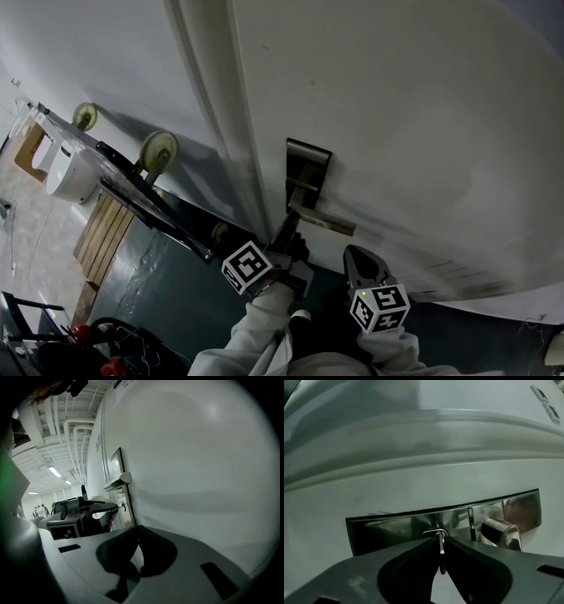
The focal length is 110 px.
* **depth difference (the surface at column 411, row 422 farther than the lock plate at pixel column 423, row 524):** 3 cm
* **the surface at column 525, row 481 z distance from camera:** 13 cm
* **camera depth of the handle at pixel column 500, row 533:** 9 cm
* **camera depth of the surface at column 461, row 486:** 14 cm
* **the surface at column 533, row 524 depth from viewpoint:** 12 cm
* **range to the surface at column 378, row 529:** 13 cm
